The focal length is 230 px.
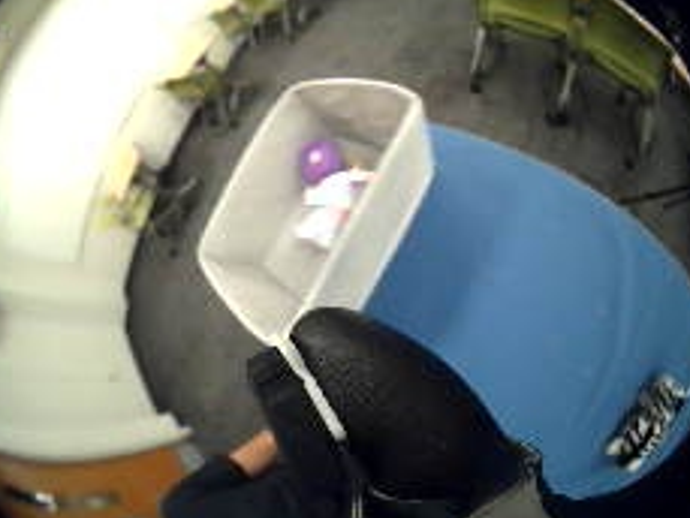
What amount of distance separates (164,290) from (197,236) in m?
0.705

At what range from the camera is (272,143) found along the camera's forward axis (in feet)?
1.143

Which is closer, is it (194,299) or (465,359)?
(465,359)

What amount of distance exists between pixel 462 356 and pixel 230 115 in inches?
92.41

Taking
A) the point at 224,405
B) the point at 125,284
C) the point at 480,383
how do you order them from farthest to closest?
the point at 125,284
the point at 224,405
the point at 480,383

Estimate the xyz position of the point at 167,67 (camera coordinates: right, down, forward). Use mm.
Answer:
(-1641, -1828, 1323)

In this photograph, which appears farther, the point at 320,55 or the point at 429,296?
the point at 320,55

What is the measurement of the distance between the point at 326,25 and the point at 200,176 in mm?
1949

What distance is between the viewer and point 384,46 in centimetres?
130.6

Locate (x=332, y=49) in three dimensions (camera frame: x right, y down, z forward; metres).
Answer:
(-0.015, -1.718, 1.465)

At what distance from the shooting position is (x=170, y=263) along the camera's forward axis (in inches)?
71.28

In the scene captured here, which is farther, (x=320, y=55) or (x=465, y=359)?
(x=320, y=55)

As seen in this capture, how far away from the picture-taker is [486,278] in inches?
13.08

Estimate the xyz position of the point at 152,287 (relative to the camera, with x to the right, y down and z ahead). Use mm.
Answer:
(-1948, 374, 1902)

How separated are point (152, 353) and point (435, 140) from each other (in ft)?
9.097

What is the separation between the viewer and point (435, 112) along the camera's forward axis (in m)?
1.139

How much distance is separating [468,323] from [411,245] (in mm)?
149

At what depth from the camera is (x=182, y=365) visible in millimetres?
1605

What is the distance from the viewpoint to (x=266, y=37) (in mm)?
1837

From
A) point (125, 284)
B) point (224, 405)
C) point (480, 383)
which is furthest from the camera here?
point (125, 284)

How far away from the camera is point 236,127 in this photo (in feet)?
5.618

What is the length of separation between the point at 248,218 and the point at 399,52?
1.725 meters

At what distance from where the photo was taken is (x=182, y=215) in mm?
1799
